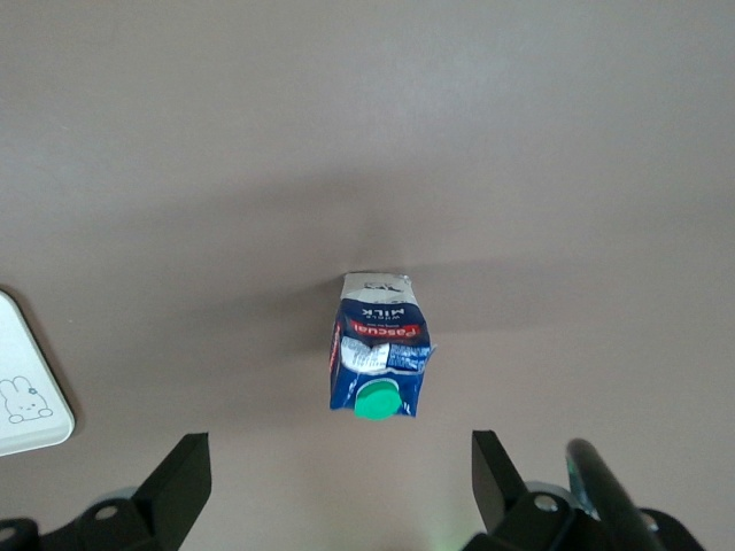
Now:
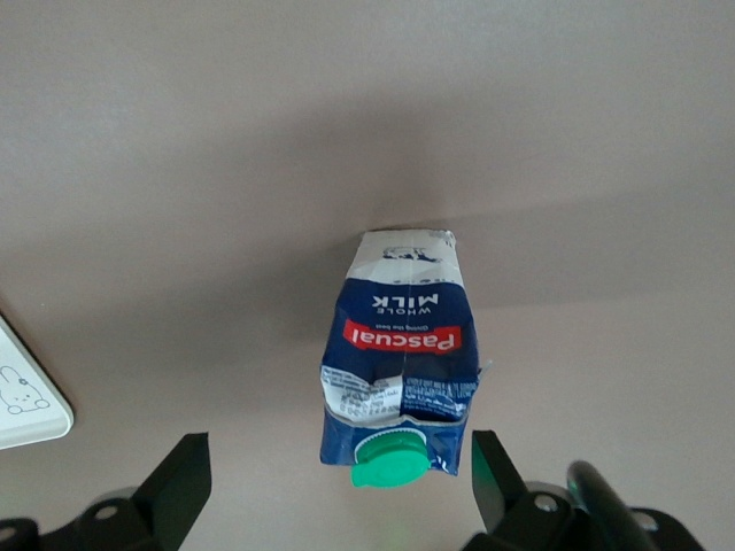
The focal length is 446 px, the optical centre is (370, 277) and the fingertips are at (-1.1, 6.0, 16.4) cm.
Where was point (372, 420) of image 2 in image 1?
[370, 369]
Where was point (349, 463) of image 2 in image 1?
[351, 405]
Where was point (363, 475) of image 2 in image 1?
[362, 407]
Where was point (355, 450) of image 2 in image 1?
[357, 393]
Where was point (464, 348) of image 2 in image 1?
[421, 334]
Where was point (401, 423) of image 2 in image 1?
[387, 372]
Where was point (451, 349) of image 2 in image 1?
[414, 336]
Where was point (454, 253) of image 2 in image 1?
[410, 288]
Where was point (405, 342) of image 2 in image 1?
[386, 332]
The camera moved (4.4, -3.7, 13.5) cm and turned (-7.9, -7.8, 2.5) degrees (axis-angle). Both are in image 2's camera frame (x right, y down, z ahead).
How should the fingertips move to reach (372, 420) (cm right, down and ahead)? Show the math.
Match in image 1: (370, 369)
Lens distortion: small
Without the rotation = (370, 369) rotated by (7.9, 7.8, -2.5) degrees = (433, 305)
Shift in y = 305 - 420 = -115 px
Pixels from centre = 305 - 277 = 28 px
Depth = (focal length · move down - pixels from centre · move ahead) / shift = (446 · (-3.7) - 28 · 13.5) / (-115) = (-1650.2 - 378) / (-115) = -2028.2 / (-115) = 17.6 cm
Right of the camera = (x - centre x) · depth / focal length = (372 - 370) · 17.6 / 446 = 0.1 cm
Down from the camera = (y - centre y) · depth / focal length = (420 - 277) · 17.6 / 446 = 5.6 cm
From the fingertips = (right, down, depth) - fingertips = (0.1, 5.6, 17.6) - (-1.1, 6.0, 16.4) = (1.2, -0.4, 1.2) cm
Between the fingers? maybe
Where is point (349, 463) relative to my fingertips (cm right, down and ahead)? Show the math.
Match in image 1: (351, 405)
Lens distortion: small
Without the rotation = (351, 405) rotated by (7.9, 7.8, -2.5) degrees = (416, 340)
Shift in y = 340 - 463 = -123 px
Pixels from centre = 340 - 277 = 63 px
Depth = (focal length · move down - pixels from centre · move ahead) / shift = (446 · (-3.7) - 63 · 13.5) / (-123) = (-1650.2 - 850.5) / (-123) = -2500.7 / (-123) = 20.3 cm
Right of the camera = (x - centre x) · depth / focal length = (349 - 370) · 20.3 / 446 = -1.0 cm
Down from the camera = (y - centre y) · depth / focal length = (463 - 277) · 20.3 / 446 = 8.5 cm
From the fingertips = (right, down, depth) - fingertips = (-1.0, 8.5, 20.3) - (-1.1, 6.0, 16.4) = (0.1, 2.5, 3.9) cm
Between the fingers? no
